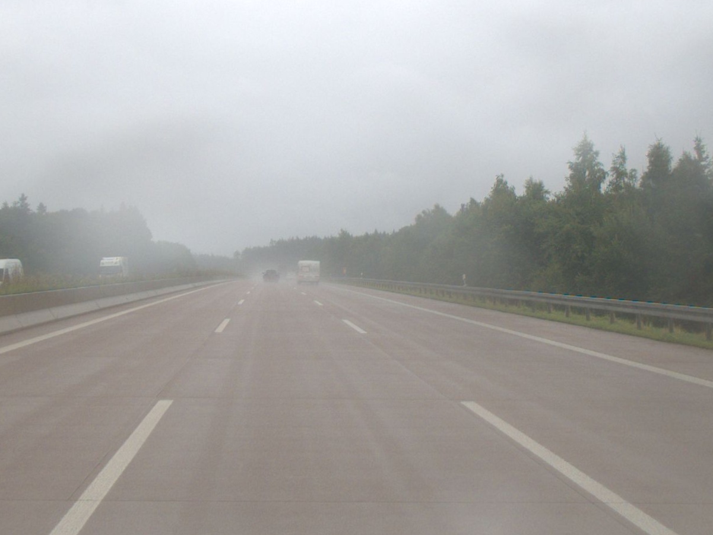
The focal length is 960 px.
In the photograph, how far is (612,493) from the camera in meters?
6.76

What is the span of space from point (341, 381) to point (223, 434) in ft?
14.9

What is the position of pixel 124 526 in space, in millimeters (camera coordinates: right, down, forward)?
(-1373, 1461, 5611)

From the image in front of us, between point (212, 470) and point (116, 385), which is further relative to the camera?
point (116, 385)

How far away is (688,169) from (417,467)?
58185mm

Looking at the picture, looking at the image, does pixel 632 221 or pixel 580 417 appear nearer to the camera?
pixel 580 417

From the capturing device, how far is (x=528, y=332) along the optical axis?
23.9 m

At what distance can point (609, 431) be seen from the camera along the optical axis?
30.8 feet

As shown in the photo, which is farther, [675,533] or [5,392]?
[5,392]

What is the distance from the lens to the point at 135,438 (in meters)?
8.46

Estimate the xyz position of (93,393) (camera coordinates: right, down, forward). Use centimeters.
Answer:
(-315, 144, 1131)

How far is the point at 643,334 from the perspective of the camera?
78.0 feet

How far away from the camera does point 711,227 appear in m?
59.2

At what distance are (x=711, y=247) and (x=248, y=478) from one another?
56.2 meters

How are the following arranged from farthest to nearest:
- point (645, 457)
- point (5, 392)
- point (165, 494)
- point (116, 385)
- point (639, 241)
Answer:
point (639, 241) → point (116, 385) → point (5, 392) → point (645, 457) → point (165, 494)

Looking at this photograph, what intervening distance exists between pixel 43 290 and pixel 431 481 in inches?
820

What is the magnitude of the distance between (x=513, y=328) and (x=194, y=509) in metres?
20.1

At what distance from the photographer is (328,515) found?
601cm

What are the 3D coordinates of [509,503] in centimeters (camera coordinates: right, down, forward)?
(101, 148, 639)

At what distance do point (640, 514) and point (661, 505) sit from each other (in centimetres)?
40

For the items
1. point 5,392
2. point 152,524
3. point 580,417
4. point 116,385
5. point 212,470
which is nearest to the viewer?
point 152,524

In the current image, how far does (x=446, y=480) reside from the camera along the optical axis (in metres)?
7.01

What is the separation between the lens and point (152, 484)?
672cm
